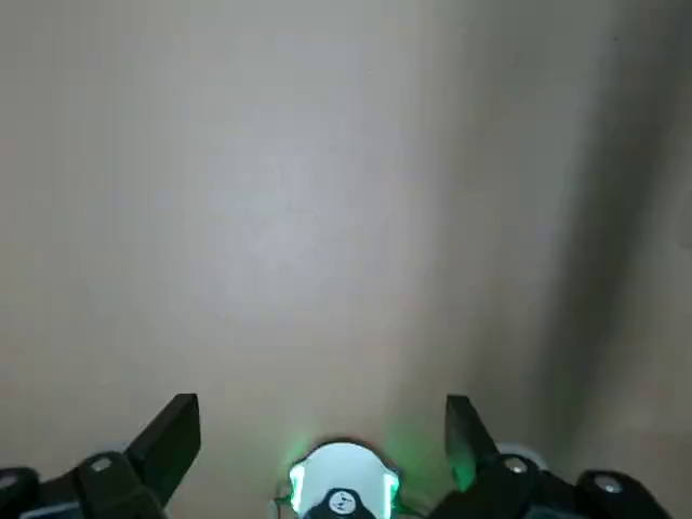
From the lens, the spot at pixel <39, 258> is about 63.1 cm away.
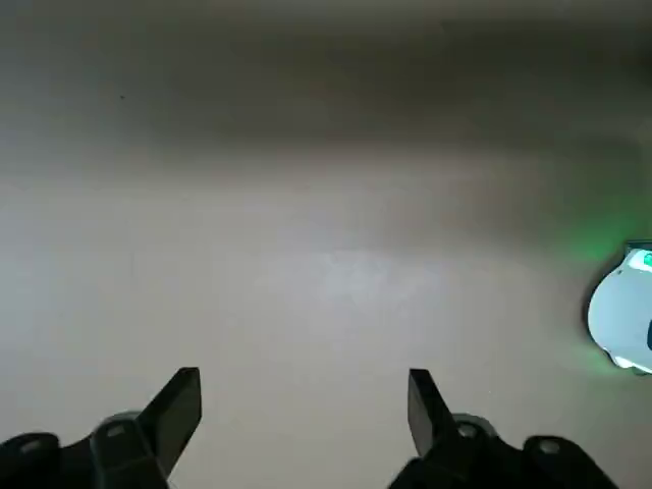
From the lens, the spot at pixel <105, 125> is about 44.3 cm away.
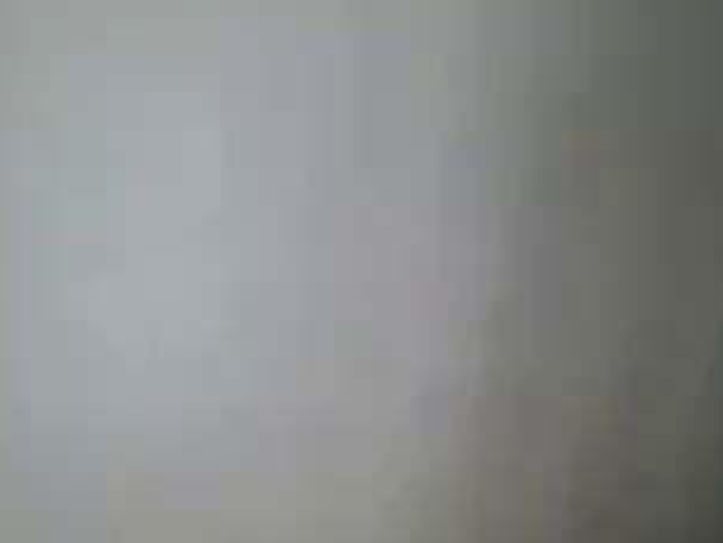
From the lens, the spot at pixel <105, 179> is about 58.6 cm away.
